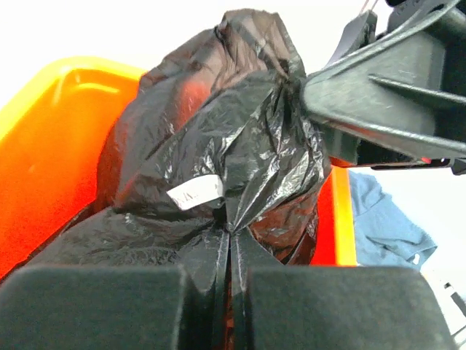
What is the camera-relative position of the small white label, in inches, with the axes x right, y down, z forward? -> (-0.7, 0.2, 4.9)
